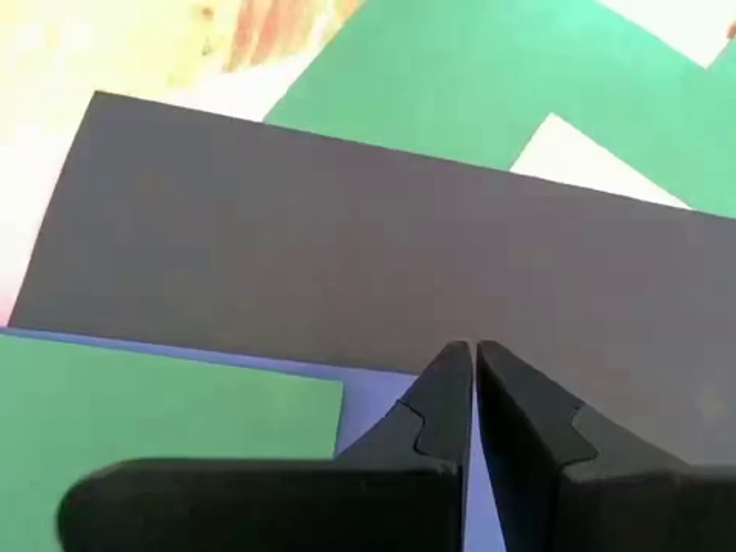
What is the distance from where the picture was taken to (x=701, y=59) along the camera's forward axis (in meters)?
0.181

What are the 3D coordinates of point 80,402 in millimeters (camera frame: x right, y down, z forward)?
(-71, 32, 130)

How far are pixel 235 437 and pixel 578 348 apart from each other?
0.101 meters

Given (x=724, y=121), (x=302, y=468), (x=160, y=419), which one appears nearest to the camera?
(x=302, y=468)

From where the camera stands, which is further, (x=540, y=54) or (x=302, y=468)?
(x=540, y=54)

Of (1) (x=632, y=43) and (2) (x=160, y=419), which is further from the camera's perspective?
(1) (x=632, y=43)

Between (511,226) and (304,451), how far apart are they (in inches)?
3.59

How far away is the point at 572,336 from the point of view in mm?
147

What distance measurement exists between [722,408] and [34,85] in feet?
0.753

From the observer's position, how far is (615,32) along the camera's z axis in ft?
0.593

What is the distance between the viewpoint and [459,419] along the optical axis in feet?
0.222

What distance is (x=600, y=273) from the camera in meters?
0.153

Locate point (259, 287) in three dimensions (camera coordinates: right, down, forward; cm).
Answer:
(-3.0, 0.3, 14.3)

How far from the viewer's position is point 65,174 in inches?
5.80

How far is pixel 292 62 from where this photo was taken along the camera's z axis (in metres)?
0.165

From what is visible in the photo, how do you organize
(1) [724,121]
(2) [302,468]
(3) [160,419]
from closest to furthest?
(2) [302,468], (3) [160,419], (1) [724,121]

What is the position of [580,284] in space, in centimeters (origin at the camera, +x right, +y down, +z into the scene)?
(6.7, 0.3, 15.2)

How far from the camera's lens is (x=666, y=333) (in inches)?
5.87

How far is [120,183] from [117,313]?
0.125 feet

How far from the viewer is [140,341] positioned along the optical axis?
13.6cm

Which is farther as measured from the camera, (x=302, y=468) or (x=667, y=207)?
(x=667, y=207)

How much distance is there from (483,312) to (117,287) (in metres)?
0.103

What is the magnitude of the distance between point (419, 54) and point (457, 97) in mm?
20
